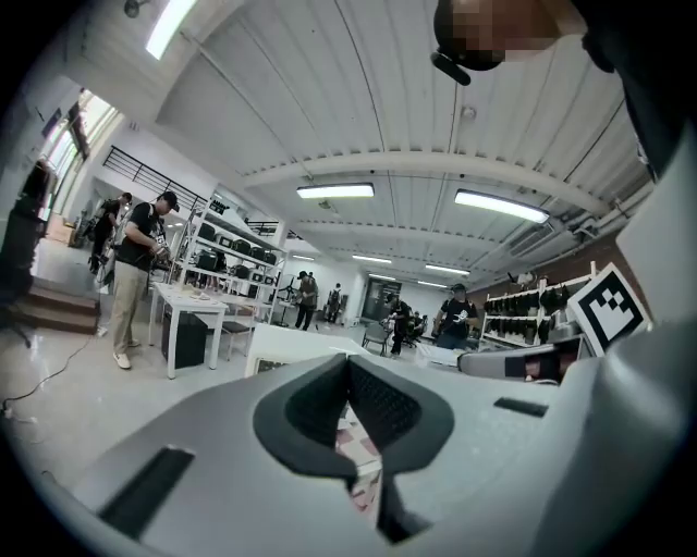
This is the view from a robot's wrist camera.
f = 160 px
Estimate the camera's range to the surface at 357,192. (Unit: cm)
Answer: 201.5cm
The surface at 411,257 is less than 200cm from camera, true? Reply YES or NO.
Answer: NO
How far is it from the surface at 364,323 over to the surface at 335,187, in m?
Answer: 4.003m
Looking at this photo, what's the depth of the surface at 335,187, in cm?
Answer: 202.0cm
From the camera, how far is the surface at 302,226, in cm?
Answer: 426.9cm
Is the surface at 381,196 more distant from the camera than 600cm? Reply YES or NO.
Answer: NO
